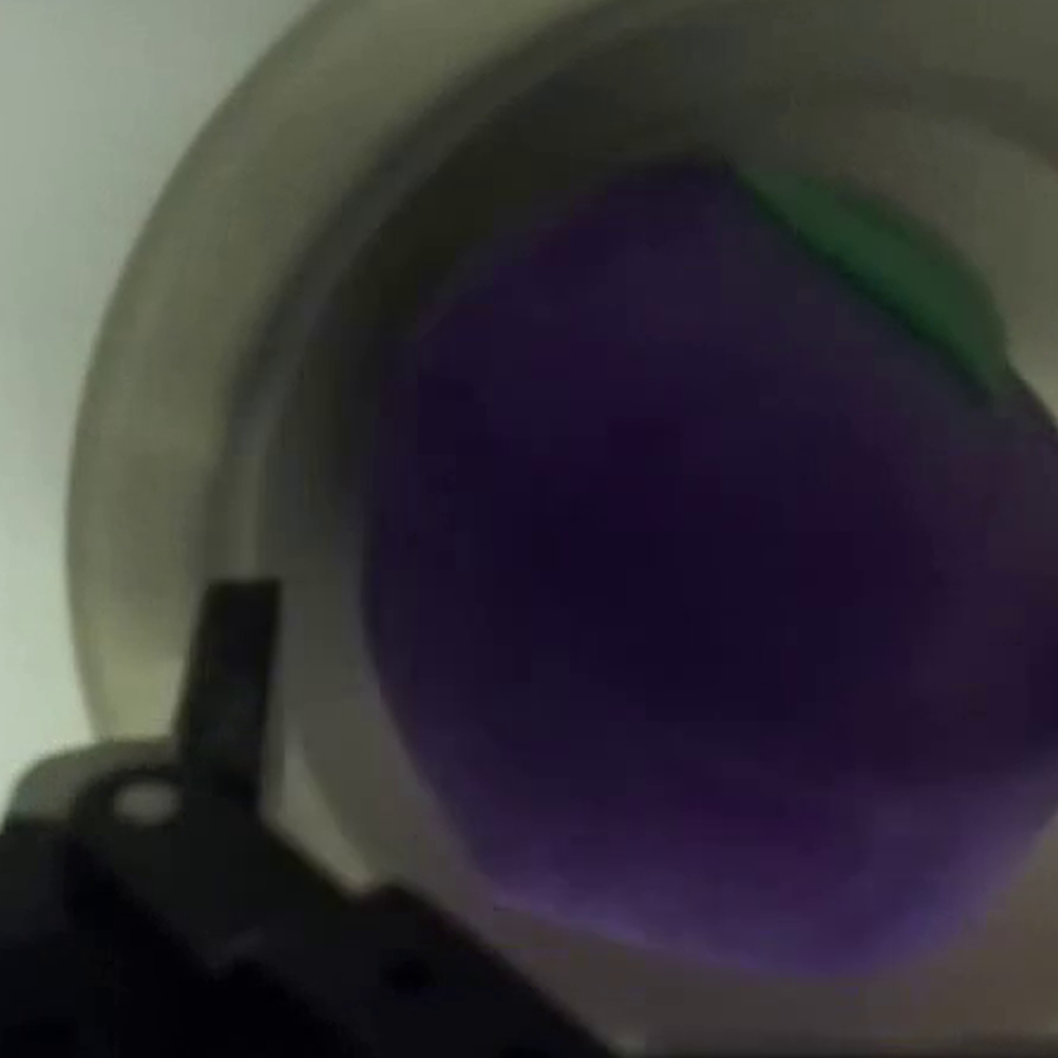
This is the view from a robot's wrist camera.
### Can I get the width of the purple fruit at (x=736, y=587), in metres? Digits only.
0.070

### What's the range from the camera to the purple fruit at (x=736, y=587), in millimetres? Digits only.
149

